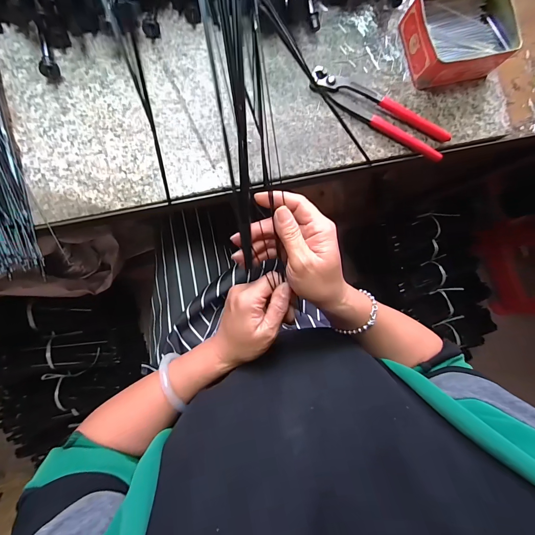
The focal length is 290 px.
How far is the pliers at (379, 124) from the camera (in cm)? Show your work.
Opposite edges: (314, 67), (447, 141)
True size across the line of sight ≈ 19.5 cm
Apparent size = sqrt((447 - 314)^2 + (141 - 67)^2) = 152 px
Distance = focal length * true size / apparent size = 290 * 19.5 / 152 = 37.2 cm
